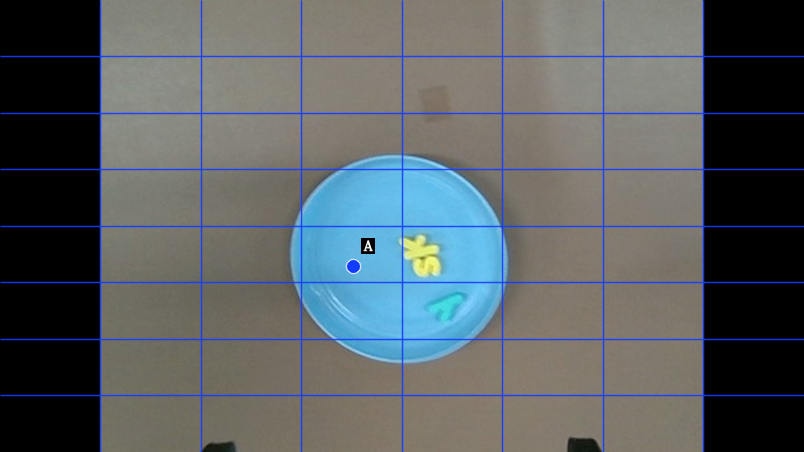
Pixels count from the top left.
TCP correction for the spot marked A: 0.074 m left, 0.005 m up
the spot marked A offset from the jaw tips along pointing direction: 0.371 m
